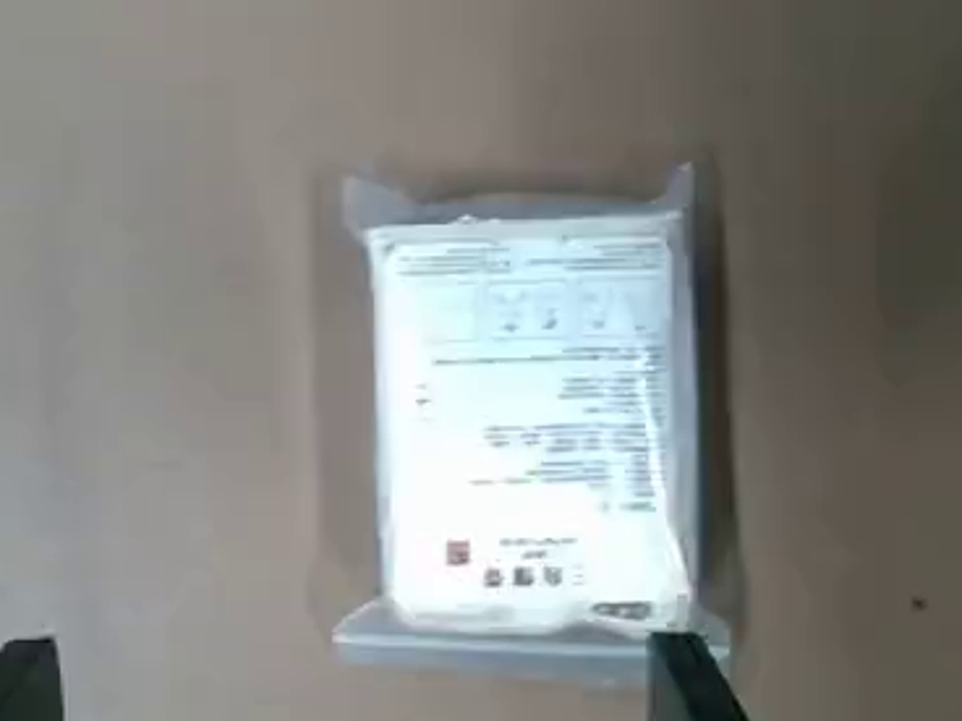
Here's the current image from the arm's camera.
the white gauze packet at (534, 314) left or right of hand: Right
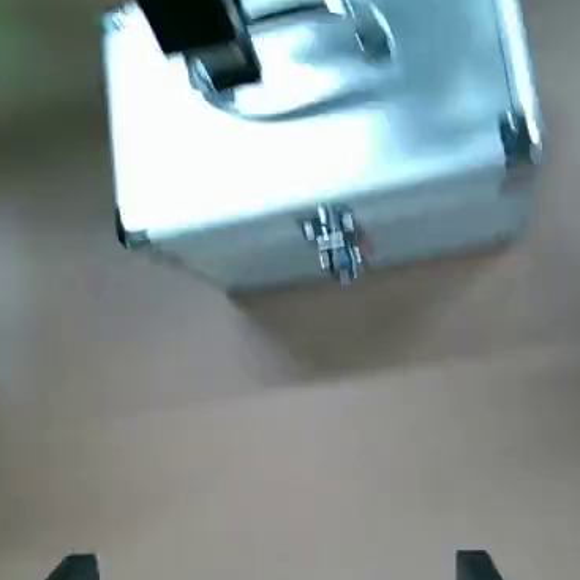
the curved metal handle at (372, 33) left or right of hand: Right
